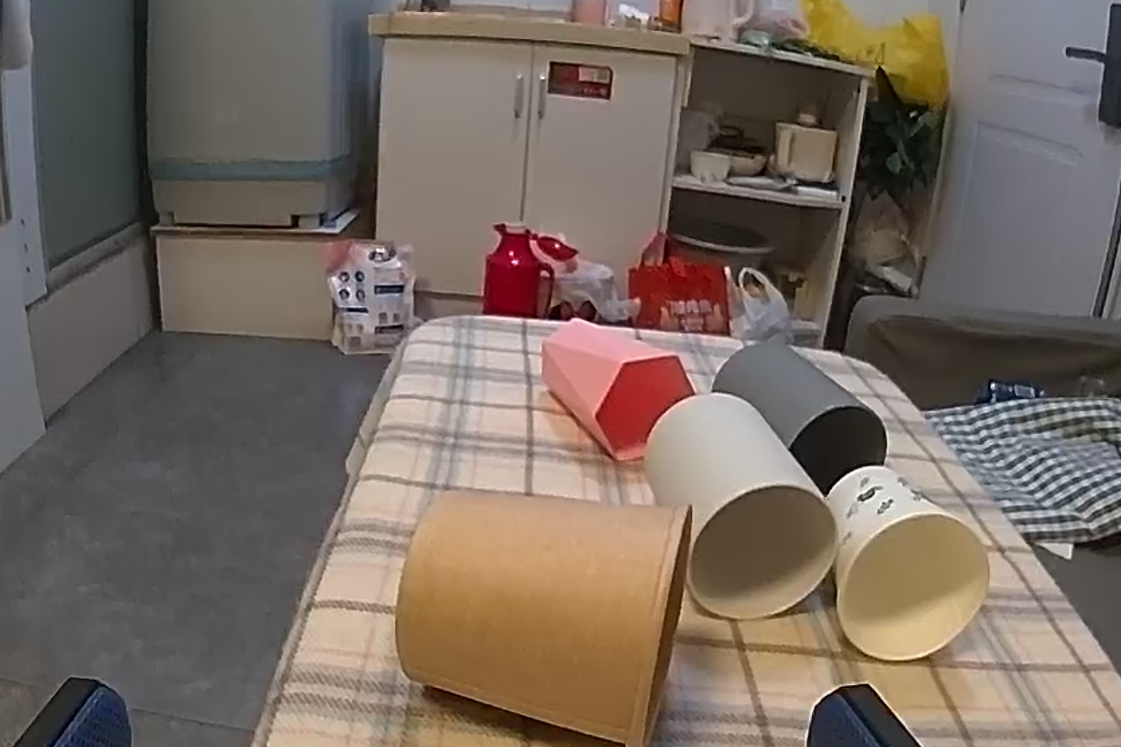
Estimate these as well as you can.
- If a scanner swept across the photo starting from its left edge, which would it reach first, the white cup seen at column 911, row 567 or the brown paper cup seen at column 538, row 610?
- The brown paper cup.
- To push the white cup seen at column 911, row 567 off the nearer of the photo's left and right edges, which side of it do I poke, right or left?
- Left.
